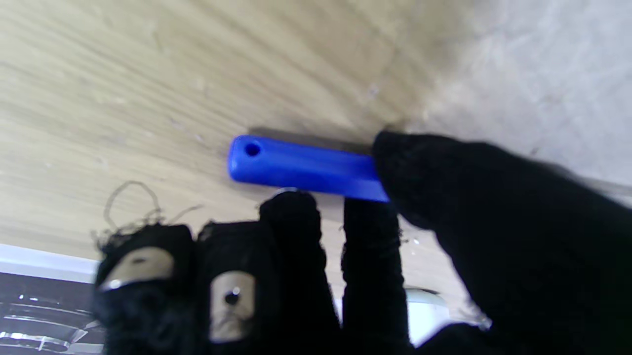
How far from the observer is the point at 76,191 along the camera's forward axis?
14.0 cm

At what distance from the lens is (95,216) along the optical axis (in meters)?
0.176

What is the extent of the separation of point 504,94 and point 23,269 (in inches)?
21.54

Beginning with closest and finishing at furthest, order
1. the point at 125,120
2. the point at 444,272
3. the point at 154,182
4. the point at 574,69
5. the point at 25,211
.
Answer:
the point at 574,69 → the point at 125,120 → the point at 154,182 → the point at 25,211 → the point at 444,272

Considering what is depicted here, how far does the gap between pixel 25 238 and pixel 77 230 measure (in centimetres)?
12.5

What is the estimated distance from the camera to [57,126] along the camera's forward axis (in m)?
0.089

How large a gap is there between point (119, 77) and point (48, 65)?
0.056 ft

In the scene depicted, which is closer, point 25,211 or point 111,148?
point 111,148

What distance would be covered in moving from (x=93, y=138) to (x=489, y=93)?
12.4cm

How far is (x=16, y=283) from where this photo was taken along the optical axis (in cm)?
35.5

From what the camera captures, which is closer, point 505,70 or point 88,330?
point 505,70

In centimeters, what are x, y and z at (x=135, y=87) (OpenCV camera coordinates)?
(-4.6, -2.5, 7.2)

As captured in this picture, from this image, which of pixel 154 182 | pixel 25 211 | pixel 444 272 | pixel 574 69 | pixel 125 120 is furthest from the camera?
pixel 444 272

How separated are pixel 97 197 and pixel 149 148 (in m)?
0.079

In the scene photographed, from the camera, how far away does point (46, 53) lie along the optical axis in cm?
6.3

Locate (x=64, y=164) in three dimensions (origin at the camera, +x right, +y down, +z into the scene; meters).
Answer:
(-0.104, -0.007, 0.114)

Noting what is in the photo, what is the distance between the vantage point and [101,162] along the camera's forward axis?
11.0 centimetres

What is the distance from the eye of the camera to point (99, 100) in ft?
0.252

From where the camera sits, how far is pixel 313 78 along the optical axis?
0.066 metres

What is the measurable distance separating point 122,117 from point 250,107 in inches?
1.65

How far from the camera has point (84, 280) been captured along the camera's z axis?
0.394 meters

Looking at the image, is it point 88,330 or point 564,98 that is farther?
point 88,330

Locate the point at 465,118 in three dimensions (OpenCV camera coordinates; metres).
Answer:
(0.044, -0.018, 0.075)
